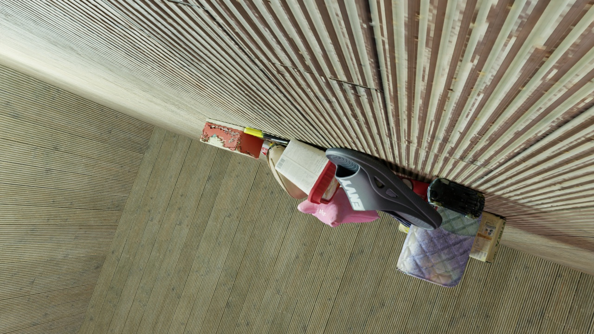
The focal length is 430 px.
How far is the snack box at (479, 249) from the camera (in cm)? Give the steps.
Endpoints: (399, 224), (493, 259)
Physical size ≈ 25.6 cm
Size in pixels = √((493 - 399)² + (259 - 224)²) = 100 px
Distance = focal length · physical size / size in pixels = 430 · 25.6 / 100 = 110.1 cm
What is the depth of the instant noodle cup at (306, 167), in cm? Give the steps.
Endpoints: (285, 147), (334, 192)
Physical size ≈ 14.1 cm
Size in pixels = √((334 - 285)² + (192 - 147)²) = 67 px
Distance = focal length · physical size / size in pixels = 430 · 14.1 / 67 = 90.5 cm
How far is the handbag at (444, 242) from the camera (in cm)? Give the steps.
Endpoints: (450, 210), (426, 280)
Physical size ≈ 16.4 cm
Size in pixels = √((450 - 426)² + (280 - 210)²) = 74 px
Distance = focal length · physical size / size in pixels = 430 · 16.4 / 74 = 95.3 cm
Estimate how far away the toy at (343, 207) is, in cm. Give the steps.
Endpoints: (297, 206), (379, 217)
Physical size ≈ 19.0 cm
Size in pixels = √((379 - 297)² + (217 - 206)²) = 83 px
Distance = focal length · physical size / size in pixels = 430 · 19.0 / 83 = 98.4 cm
